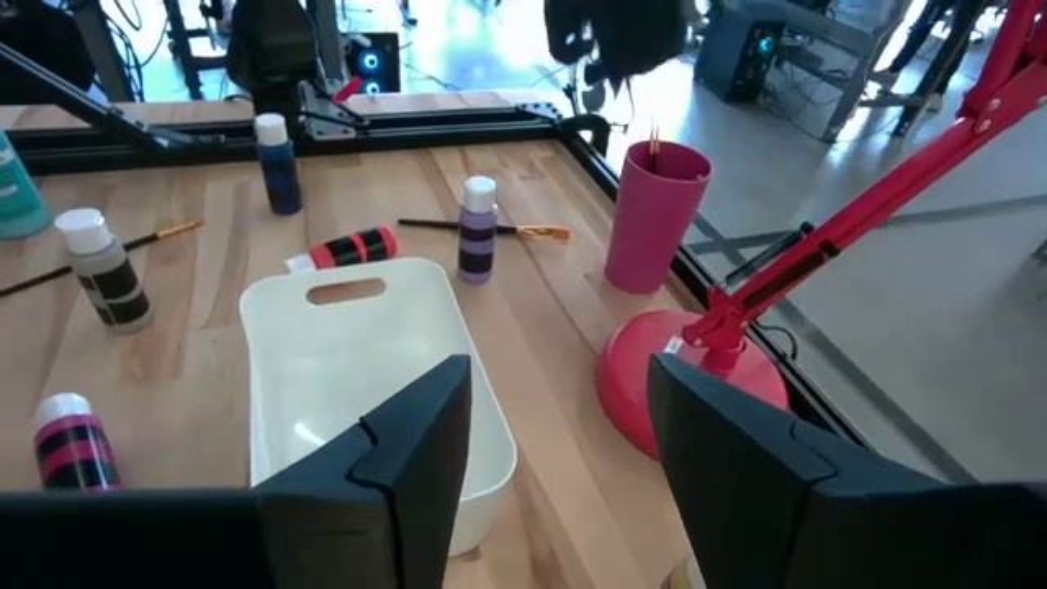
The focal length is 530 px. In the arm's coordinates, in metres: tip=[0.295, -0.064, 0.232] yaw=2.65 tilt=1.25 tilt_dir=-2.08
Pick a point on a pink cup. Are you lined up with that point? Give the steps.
Pink cup: at (655, 215)
Going straight down, the gripper lands: below the image
Gap right in the image ≈ 0.111 m
Gap up in the image ≈ 0.320 m
Image right, in the arm's axes = (cos(yaw), sin(yaw)) = (cos(2.65), sin(2.65)) = (-0.882, 0.472)
Image up, in the arm's axes = (-sin(yaw), cos(yaw)) = (-0.472, -0.882)
Move = gap right × image right + gap up × image up = 0.111 × (-0.882, 0.472) + 0.320 × (-0.472, -0.882) = (-0.249, -0.230) m
Target = tip + move = (0.295, -0.064) + (-0.249, -0.230) = (0.046, -0.294) m
Length of the move = √((-0.249)² + (-0.230)²) = 0.339 m
Lined up (within 0.02 m)? 0.339 ≥ 0.02, so no
